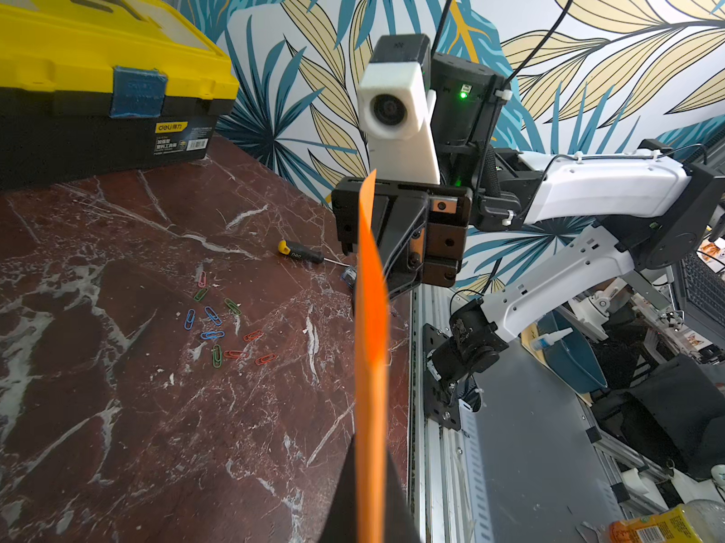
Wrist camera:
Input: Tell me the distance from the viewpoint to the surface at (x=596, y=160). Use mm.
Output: 328 mm
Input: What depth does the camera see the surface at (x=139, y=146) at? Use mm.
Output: 448 mm
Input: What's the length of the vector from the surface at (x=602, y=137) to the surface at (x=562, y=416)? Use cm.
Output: 59.0 cm
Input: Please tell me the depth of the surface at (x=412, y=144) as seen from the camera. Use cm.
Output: 19.7 cm
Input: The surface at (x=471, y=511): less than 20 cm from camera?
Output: no
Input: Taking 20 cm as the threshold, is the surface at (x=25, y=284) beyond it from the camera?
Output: yes
